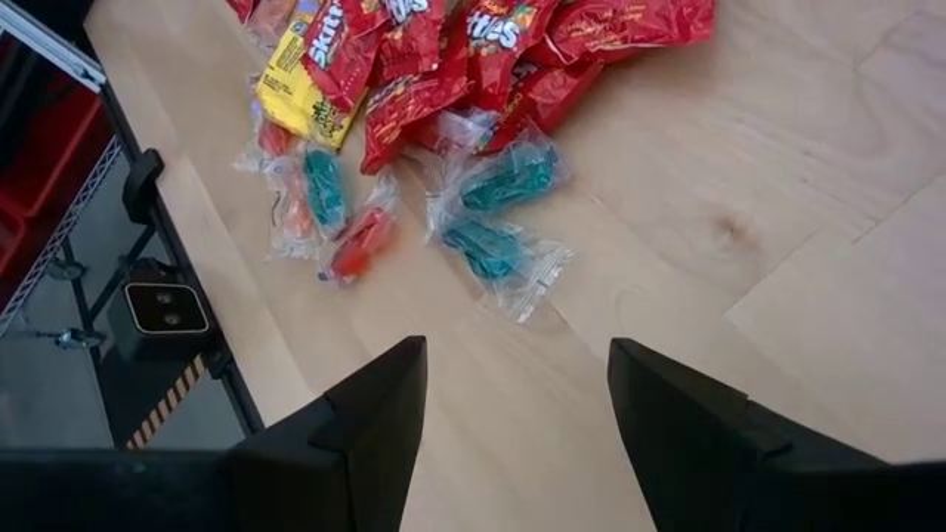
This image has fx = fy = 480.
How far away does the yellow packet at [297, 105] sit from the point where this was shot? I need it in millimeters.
298 millimeters.

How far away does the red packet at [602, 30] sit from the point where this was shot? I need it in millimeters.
199 millimeters.

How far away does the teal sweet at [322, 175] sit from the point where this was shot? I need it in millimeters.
279 millimeters.

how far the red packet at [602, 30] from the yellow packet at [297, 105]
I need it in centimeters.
19.2 centimeters.

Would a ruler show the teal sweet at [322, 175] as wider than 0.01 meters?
Yes.

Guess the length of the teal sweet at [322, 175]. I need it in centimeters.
5.3 centimeters.

